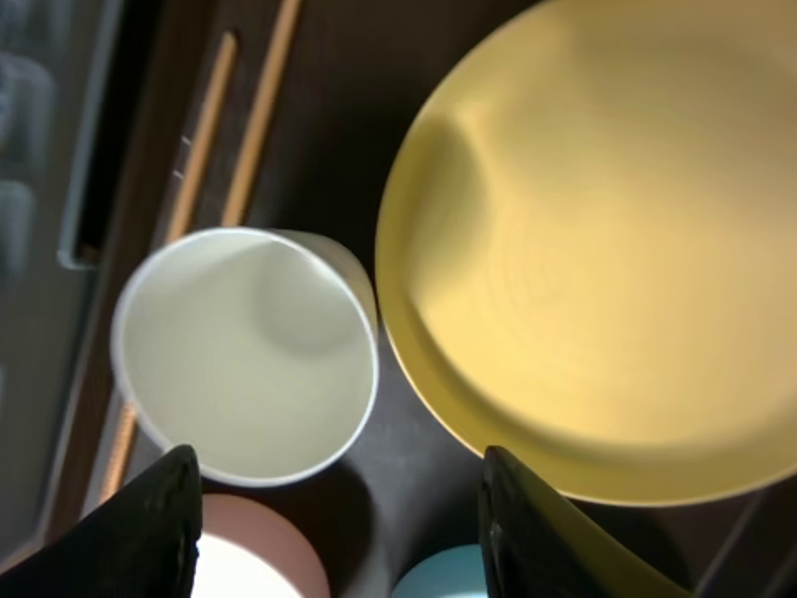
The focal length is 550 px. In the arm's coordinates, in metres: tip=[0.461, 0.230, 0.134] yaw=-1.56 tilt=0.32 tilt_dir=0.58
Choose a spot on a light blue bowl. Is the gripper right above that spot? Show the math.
Light blue bowl: at (451, 570)
Spot straight below the gripper: (388, 336)
Offset right in the picture ~ 0.028 m
Offset up in the picture ~ -0.099 m
Picture right, in the arm's axes = (cos(yaw), sin(yaw)) = (cos(-1.56), sin(-1.56)) = (0.011, -1.000)
Picture up, in the arm's axes = (-sin(yaw), cos(yaw)) = (1.000, 0.011)
Move = offset right * picture right + offset up * picture up = 0.028 * (0.011, -1.000) + (-0.099) * (1.000, 0.011) = (-0.099, -0.029) m
New position = tip + move = (0.461, 0.230) + (-0.099, -0.029) = (0.362, 0.201) m
Length of the move = sqrt((-0.099)**2 + (-0.029)**2) = 0.103 m
Lined up (within 0.02 m)? 0.103 >= 0.02, so no
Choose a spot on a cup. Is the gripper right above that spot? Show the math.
Cup: at (246, 327)
Spot straight below the gripper: (388, 336)
Offset right in the picture ~ -0.061 m
Offset up in the picture ~ -0.002 m
Picture right, in the arm's axes = (cos(yaw), sin(yaw)) = (cos(-1.56), sin(-1.56)) = (0.011, -1.000)
Picture up, in the arm's axes = (-sin(yaw), cos(yaw)) = (1.000, 0.011)
Move = offset right * picture right + offset up * picture up = -0.061 * (0.011, -1.000) + (-0.002) * (1.000, 0.011) = (-0.003, 0.061) m
New position = tip + move = (0.461, 0.230) + (-0.003, 0.061) = (0.458, 0.291) m
Length of the move = sqrt((-0.003)**2 + 0.061**2) = 0.061 m
Lined up (within 0.02 m)? 0.061 >= 0.02, so no
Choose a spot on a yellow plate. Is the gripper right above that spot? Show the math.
Yellow plate: at (627, 253)
Spot straight below the gripper: (388, 336)
Offset right in the picture ~ 0.088 m
Offset up in the picture ~ 0.032 m
Picture right, in the arm's axes = (cos(yaw), sin(yaw)) = (cos(-1.56), sin(-1.56)) = (0.011, -1.000)
Picture up, in the arm's axes = (-sin(yaw), cos(yaw)) = (1.000, 0.011)
Move = offset right * picture right + offset up * picture up = 0.088 * (0.011, -1.000) + 0.032 * (1.000, 0.011) = (0.033, -0.088) m
New position = tip + move = (0.461, 0.230) + (0.033, -0.088) = (0.494, 0.142) m
Length of the move = sqrt(0.033**2 + (-0.088)**2) = 0.094 m
Lined up (within 0.02 m)? 0.094 >= 0.02, so no
